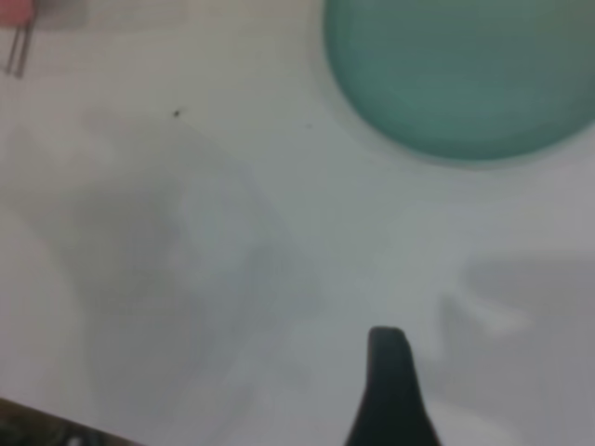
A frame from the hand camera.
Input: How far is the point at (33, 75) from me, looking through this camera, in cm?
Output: 47.0 cm
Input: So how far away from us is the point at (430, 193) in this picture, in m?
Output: 0.376 m
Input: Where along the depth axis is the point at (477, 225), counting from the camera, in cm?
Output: 36.6 cm
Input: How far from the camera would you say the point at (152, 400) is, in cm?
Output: 40.9 cm
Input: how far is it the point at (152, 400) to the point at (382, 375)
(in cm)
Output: 34.3 cm
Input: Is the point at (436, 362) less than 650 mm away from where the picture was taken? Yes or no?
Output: yes
